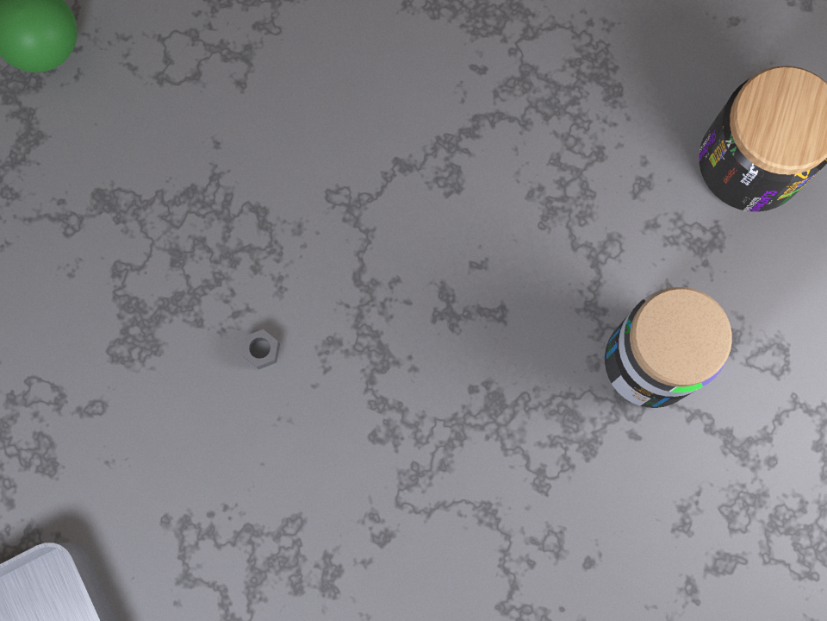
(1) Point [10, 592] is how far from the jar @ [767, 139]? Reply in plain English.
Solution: Approximately 64.2 cm.
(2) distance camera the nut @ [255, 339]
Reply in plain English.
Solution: The depth is 90.2 cm.
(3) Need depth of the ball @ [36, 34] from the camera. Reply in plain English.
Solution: Somewhere near 90.1 cm.
